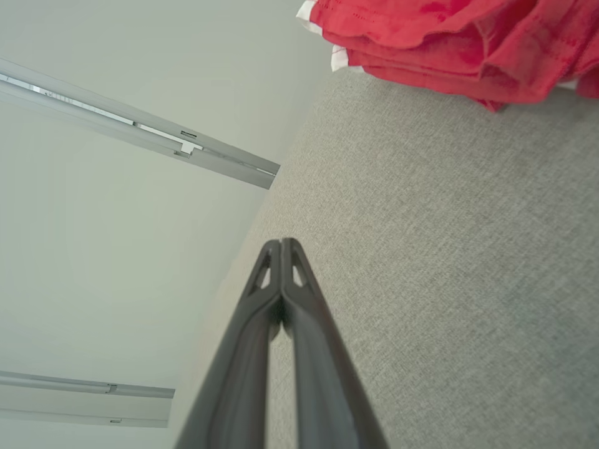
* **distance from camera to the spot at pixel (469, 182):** 6.3 in
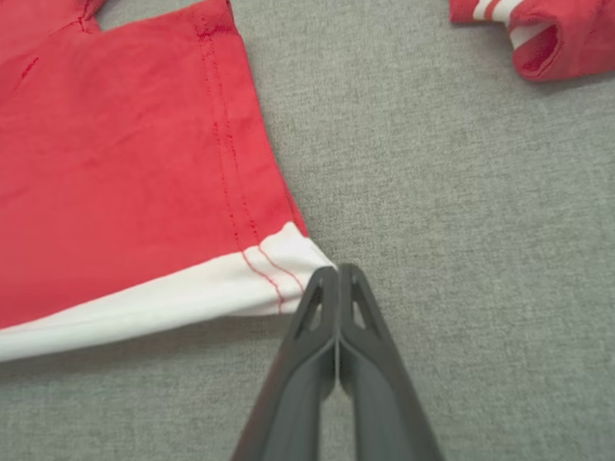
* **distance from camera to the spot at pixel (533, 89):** 5.7 in
